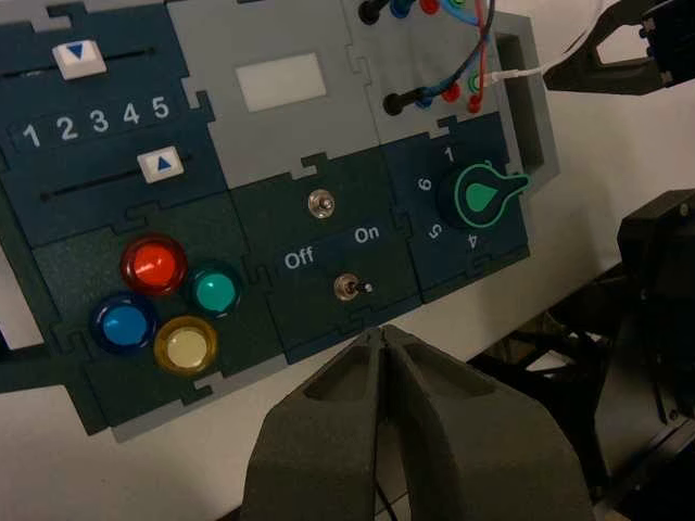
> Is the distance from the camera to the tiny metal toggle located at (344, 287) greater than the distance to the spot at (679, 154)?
Nope
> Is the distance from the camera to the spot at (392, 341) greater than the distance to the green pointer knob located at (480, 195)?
Nope
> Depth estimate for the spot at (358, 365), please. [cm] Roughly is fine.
11 centimetres
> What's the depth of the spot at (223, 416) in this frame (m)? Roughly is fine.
0.35 metres
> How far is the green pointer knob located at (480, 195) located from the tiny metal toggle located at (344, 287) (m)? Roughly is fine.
0.11 metres
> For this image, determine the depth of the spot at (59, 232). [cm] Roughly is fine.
23 centimetres
